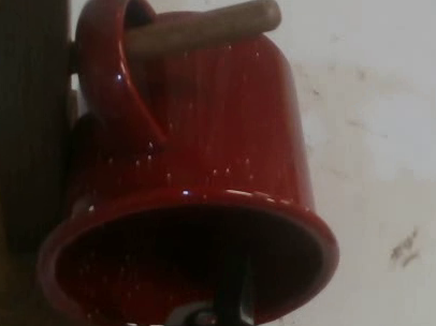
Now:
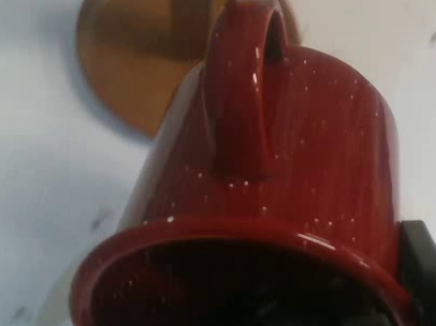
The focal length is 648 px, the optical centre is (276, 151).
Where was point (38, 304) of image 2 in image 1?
out of view
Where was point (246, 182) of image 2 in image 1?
moved
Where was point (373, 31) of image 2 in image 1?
hidden
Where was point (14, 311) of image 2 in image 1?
out of view
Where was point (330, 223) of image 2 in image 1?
moved
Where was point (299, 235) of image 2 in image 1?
moved
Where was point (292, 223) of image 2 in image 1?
moved
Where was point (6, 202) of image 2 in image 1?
out of view
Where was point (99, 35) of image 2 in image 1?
out of view
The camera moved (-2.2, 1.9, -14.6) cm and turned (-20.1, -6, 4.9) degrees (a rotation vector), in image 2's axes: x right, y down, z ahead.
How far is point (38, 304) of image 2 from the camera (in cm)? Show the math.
In image 1: out of view, so can't triangulate
Depth by eye ≈ 40.0 cm
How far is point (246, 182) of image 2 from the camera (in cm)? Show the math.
In image 1: it moved, so can't triangulate
Depth by eye ≈ 14.5 cm
